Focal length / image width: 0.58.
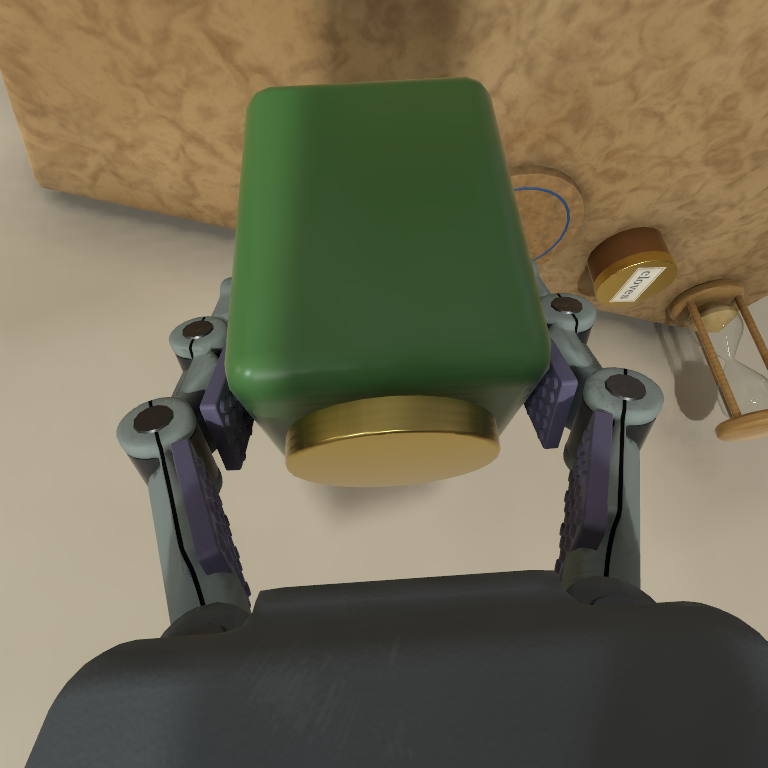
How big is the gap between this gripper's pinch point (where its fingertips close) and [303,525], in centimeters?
15.0

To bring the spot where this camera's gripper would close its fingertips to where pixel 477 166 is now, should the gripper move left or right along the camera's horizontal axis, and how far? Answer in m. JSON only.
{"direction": "right", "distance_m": 0.023}

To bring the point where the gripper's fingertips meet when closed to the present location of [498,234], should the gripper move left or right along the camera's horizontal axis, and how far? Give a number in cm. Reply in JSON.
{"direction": "right", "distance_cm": 2.6}

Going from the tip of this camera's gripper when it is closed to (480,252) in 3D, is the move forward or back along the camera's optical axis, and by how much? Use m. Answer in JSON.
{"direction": "back", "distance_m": 0.039}

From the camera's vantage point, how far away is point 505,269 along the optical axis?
9.8cm

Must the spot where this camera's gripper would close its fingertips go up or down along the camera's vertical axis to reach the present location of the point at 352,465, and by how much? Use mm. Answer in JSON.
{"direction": "down", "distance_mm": 40}

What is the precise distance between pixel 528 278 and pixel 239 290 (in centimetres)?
6.2

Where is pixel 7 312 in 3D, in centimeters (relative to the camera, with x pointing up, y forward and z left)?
(3.6, 23.2, 19.2)

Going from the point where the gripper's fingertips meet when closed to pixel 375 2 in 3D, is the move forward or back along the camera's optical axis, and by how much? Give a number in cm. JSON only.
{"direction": "forward", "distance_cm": 4.7}

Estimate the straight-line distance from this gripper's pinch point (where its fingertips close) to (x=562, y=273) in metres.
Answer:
0.27

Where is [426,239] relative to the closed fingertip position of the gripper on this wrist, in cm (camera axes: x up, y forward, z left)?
(1.3, -3.7, -1.0)

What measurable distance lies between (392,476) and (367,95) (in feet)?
0.34

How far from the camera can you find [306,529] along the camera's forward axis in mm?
245

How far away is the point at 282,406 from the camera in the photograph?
9.6 cm

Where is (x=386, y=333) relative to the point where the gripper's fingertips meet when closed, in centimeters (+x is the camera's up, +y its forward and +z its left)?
(-0.9, -4.7, -0.1)

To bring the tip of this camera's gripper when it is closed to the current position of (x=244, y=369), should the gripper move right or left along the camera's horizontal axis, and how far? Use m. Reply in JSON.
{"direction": "left", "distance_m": 0.027}

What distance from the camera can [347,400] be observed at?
0.314ft

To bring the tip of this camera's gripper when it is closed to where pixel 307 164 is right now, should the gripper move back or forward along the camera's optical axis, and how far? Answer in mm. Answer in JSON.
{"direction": "back", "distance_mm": 27}

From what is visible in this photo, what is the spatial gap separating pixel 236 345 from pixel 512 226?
0.07 m

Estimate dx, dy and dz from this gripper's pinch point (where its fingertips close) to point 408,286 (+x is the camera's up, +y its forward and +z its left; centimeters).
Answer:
(0.1, -4.2, -0.6)
